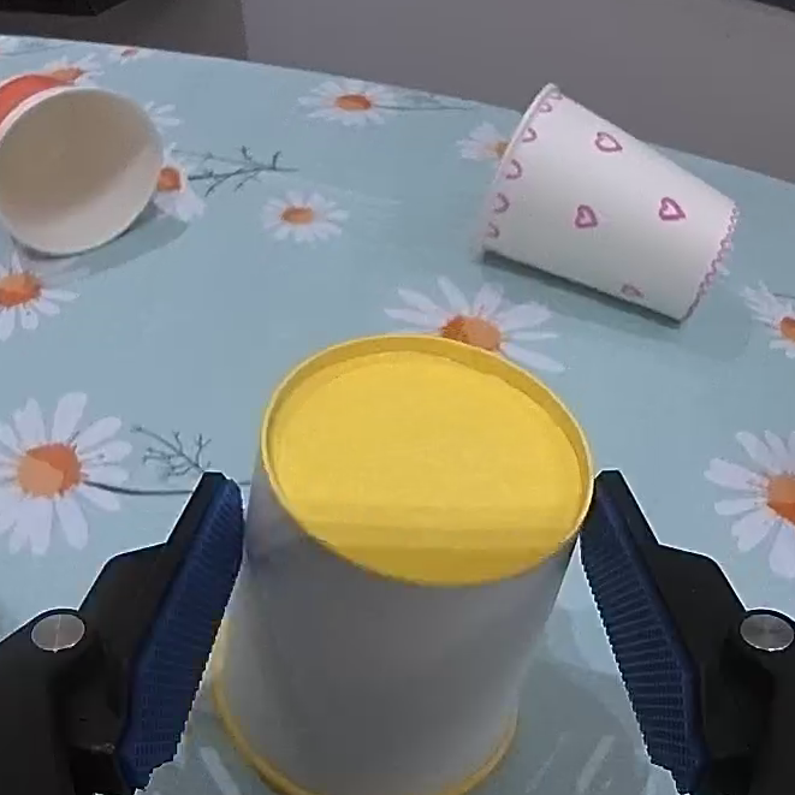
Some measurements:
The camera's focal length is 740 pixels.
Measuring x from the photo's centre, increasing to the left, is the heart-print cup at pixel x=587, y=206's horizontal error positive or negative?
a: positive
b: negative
b
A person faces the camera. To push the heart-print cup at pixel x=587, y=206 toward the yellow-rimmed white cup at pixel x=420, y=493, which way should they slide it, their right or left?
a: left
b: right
b
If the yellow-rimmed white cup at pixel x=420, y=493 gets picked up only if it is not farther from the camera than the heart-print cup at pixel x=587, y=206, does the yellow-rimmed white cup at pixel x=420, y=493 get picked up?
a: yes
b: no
a
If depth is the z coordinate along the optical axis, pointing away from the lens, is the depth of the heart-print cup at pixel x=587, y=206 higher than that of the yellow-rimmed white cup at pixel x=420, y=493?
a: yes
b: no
a
